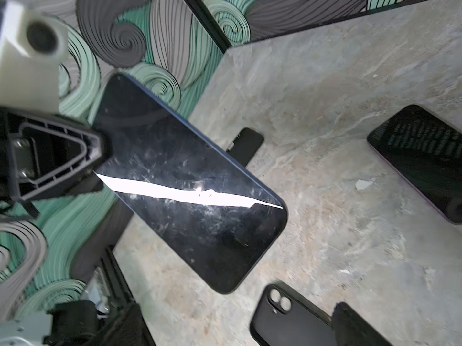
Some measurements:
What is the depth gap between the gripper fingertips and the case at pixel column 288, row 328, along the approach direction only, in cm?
11.7 centimeters.
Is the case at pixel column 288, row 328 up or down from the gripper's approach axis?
Down.
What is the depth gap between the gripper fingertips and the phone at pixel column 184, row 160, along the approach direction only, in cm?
7.0 centimeters.
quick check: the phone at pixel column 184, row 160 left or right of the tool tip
Left.
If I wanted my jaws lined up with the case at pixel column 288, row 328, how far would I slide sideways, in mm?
72 millimeters right.
